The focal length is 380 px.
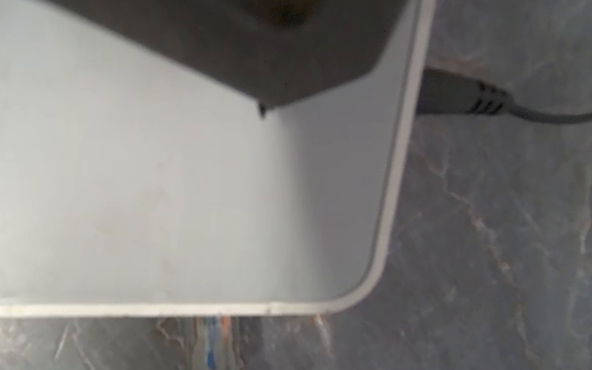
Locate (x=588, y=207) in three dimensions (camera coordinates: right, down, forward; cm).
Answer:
(7.8, 0.7, 12.6)

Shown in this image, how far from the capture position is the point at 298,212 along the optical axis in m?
0.07

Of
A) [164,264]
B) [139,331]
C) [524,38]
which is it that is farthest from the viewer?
[524,38]

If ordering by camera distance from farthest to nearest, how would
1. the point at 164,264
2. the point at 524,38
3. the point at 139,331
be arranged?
the point at 524,38
the point at 139,331
the point at 164,264

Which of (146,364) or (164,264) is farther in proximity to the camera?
(146,364)

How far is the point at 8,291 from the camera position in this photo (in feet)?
0.17

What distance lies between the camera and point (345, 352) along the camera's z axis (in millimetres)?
106

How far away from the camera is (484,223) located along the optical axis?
0.374 feet

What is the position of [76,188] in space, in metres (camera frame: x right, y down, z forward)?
(-0.033, 0.000, 0.052)

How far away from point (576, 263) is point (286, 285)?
3.90 inches

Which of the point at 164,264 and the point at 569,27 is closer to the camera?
the point at 164,264

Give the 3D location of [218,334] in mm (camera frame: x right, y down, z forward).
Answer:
(-17, 31, 79)

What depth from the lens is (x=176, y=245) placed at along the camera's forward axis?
6.0cm

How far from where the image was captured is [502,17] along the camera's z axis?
0.10 meters

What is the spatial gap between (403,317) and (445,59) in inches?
2.45

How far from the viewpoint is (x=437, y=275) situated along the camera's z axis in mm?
112

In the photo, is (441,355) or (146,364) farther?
(441,355)

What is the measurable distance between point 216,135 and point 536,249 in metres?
0.10

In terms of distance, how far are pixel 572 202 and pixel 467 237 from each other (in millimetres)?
32

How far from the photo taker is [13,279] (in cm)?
5.1

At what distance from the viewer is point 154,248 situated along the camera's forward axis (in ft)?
0.19
